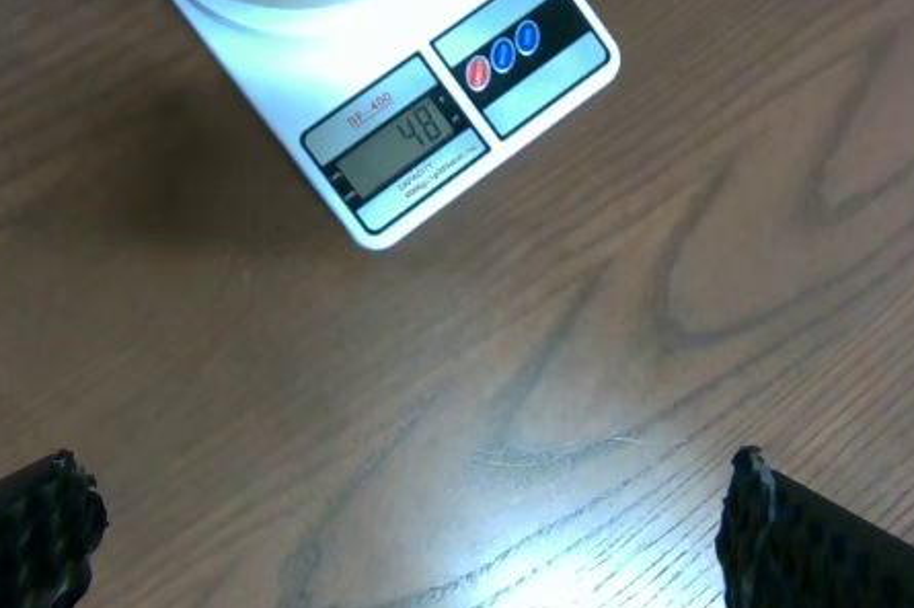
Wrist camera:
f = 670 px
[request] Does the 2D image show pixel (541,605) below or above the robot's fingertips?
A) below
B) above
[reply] A
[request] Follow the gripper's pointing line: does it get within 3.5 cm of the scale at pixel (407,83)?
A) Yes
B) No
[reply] A
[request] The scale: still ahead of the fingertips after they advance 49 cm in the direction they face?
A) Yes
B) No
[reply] B
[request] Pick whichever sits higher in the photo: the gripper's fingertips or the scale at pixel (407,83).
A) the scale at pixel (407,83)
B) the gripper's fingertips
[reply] A
